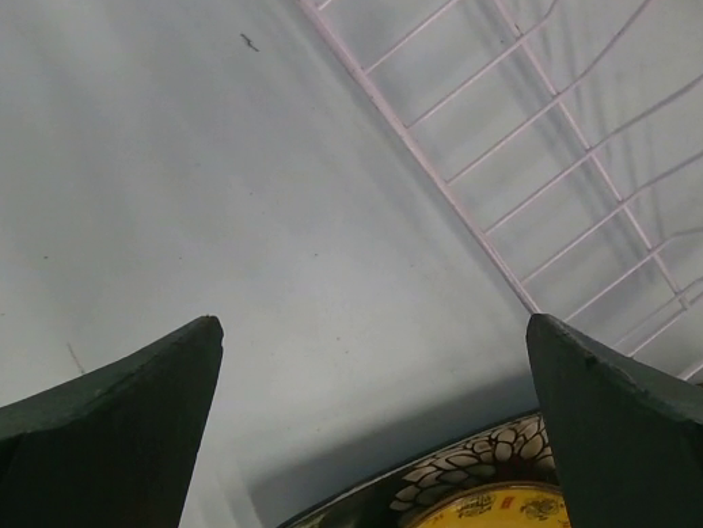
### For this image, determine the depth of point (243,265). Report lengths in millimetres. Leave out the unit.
254

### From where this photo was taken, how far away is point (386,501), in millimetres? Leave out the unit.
286

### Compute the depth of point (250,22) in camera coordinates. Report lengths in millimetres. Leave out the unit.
225

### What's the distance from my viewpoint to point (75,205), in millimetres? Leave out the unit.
237

